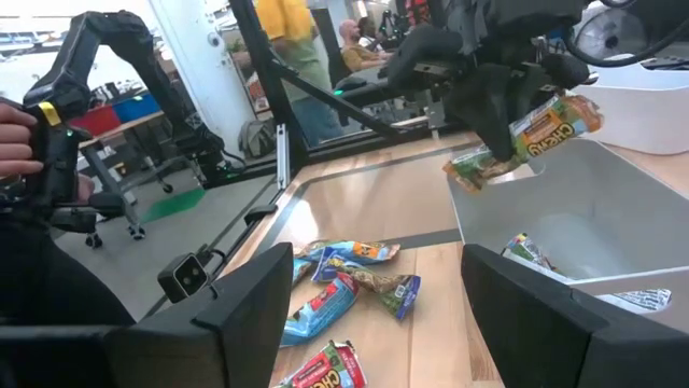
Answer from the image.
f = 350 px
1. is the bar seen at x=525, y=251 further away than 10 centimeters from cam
yes
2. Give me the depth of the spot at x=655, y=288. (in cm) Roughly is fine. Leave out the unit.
18
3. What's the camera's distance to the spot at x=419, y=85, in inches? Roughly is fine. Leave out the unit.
12
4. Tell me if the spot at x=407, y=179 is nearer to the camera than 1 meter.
yes
